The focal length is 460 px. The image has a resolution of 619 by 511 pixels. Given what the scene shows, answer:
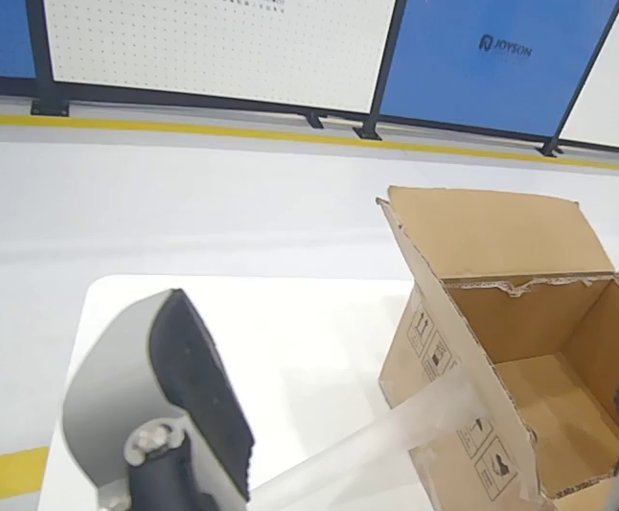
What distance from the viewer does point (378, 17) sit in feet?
7.740

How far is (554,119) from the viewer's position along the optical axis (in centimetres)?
295.8

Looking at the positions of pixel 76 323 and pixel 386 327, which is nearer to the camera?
pixel 386 327

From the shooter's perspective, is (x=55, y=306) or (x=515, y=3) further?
(x=515, y=3)

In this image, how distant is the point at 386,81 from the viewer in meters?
2.571

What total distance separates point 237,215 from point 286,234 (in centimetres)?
20.6

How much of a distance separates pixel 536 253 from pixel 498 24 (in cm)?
248.4

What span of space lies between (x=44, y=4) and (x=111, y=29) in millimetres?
233

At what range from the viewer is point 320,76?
8.127ft

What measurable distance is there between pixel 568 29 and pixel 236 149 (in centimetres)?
206.8

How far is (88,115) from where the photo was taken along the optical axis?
230.7 cm

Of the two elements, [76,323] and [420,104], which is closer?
[76,323]

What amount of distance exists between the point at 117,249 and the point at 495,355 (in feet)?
4.467

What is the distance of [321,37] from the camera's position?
2357 millimetres

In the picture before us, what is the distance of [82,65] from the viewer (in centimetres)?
219.7

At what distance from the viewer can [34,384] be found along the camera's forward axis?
1.190 m

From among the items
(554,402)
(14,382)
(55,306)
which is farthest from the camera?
(55,306)

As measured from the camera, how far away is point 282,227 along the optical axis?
186.1 centimetres

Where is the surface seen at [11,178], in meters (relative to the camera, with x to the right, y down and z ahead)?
(-1.013, -0.258, 1.828)

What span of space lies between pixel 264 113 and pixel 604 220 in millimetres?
2019

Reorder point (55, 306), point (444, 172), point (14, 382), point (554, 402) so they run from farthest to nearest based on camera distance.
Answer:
point (444, 172) > point (55, 306) > point (14, 382) > point (554, 402)

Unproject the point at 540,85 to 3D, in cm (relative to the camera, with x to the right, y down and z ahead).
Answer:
(144.8, -109.9, 277.2)

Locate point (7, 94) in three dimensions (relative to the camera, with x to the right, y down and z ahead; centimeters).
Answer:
(-122.3, -65.1, 219.2)
